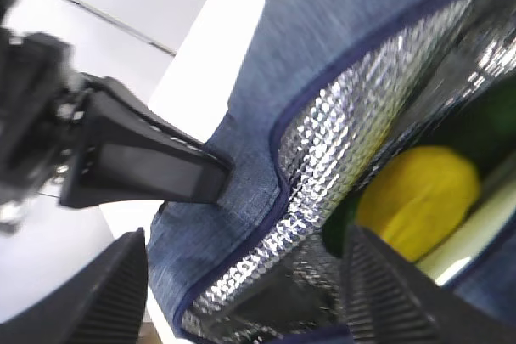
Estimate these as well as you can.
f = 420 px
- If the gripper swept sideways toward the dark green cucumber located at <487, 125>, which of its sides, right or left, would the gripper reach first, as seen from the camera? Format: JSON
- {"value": "left"}
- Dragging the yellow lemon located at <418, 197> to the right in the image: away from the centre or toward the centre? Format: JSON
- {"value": "away from the centre"}
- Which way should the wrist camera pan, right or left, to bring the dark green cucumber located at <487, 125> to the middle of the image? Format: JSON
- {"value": "right"}
